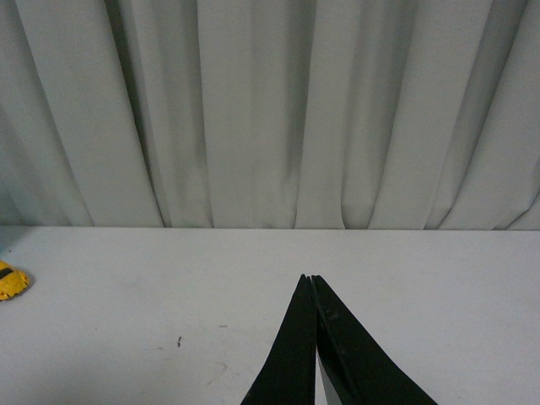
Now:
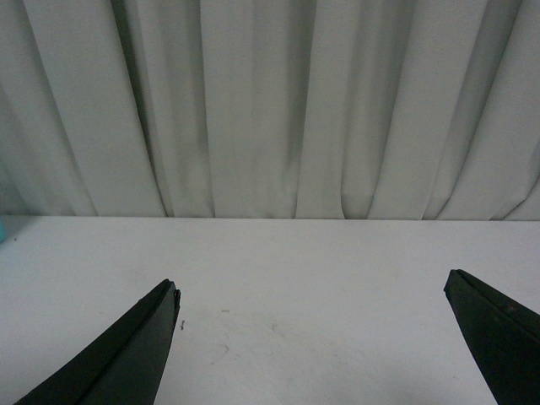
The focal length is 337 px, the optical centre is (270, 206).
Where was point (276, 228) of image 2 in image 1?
[275, 238]
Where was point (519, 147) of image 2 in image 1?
[522, 156]
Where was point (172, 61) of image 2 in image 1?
[169, 70]
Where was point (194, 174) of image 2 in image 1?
[192, 184]
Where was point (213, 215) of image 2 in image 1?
[212, 225]
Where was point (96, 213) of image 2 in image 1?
[93, 224]
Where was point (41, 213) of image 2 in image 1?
[37, 223]
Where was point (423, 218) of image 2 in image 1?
[424, 227]
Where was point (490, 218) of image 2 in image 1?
[493, 228]
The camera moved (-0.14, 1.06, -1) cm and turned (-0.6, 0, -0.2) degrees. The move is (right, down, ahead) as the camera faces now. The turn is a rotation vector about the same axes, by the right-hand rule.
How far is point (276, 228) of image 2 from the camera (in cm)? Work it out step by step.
In image 1: (275, 238)
Lens distortion: small
Without the rotation = (275, 238) rotated by (0.6, 0, 0.2) degrees = (275, 234)
Disparity in y = 234 - 228 = 6 px, too small to triangulate
Depth by eye: about 58.9 cm
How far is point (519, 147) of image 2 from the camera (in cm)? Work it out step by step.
In image 1: (522, 156)
Lens distortion: small
Without the rotation = (522, 156) rotated by (0.6, 0, 0.2) degrees = (523, 153)
Disparity in y = 153 - 147 = 6 px, too small to triangulate
Depth by eye: about 49.5 cm
